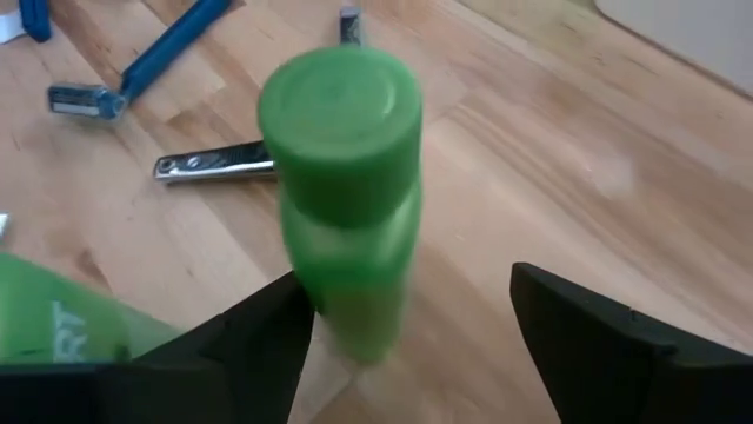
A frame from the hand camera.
Asked to hand over the right-hand one of the two as seen in the picture, which would you give, the green bottle seen at (341, 94) or the razor seen at (98, 101)? the green bottle
If this photo were cropped to just its left half, would most of the razor seen at (98, 101) survive the crop? yes
With view-space z negative in front of the camera, would the razor seen at (98, 101) or the green bottle seen at (341, 94) have a z of greater magnitude? Answer the razor seen at (98, 101) or the green bottle seen at (341, 94). the razor
If a cord tied at the lens exactly reached the razor seen at (98, 101), would it be too short for the green bottle seen at (341, 94)? no
